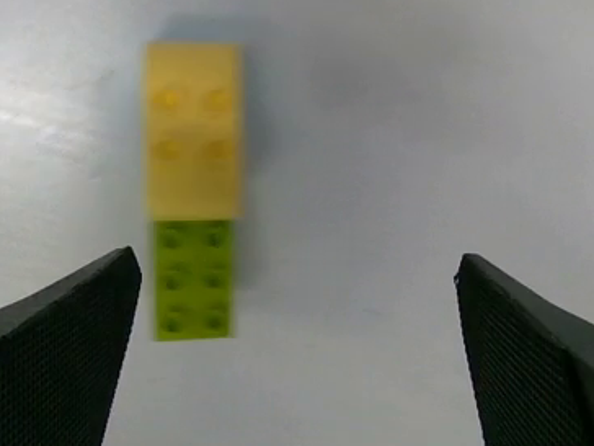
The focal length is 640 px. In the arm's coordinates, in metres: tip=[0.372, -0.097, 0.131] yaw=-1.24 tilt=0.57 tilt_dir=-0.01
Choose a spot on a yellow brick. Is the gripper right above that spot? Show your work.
Yellow brick: at (195, 79)
Going straight down, the gripper lands at: (244, 125)
Offset right in the picture ≈ -0.020 m
Offset up in the picture ≈ 0.027 m
Picture right, in the arm's axes = (cos(yaw), sin(yaw)) = (cos(-1.24), sin(-1.24)) = (0.325, -0.946)
Picture up, in the arm's axes = (-sin(yaw), cos(yaw)) = (0.946, 0.325)
Move = offset right · picture right + offset up · picture up = -0.020 · (0.325, -0.946) + 0.027 · (0.946, 0.325) = (0.019, 0.028) m
Target = tip + move = (0.372, -0.097) + (0.019, 0.028) = (0.391, -0.069) m
Length of the move = √(0.019² + 0.028²) = 0.034 m
Lined up (within 0.02 m)? 0.034 ≥ 0.02, so no
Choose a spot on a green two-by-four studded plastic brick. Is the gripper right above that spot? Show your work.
Green two-by-four studded plastic brick: at (195, 250)
Going straight down, the gripper lands at: (244, 125)
Offset right in the picture ≈ -0.024 m
Offset up in the picture ≈ -0.042 m
Picture right, in the arm's axes = (cos(yaw), sin(yaw)) = (cos(-1.24), sin(-1.24)) = (0.325, -0.946)
Picture up, in the arm's axes = (-sin(yaw), cos(yaw)) = (0.946, 0.325)
Move = offset right · picture right + offset up · picture up = -0.024 · (0.325, -0.946) + (-0.042) · (0.946, 0.325) = (-0.048, 0.009) m
Target = tip + move = (0.372, -0.097) + (-0.048, 0.009) = (0.324, -0.088) m
Length of the move = √((-0.048)² + 0.009²) = 0.049 m
Lined up (within 0.02 m)? 0.049 ≥ 0.02, so no
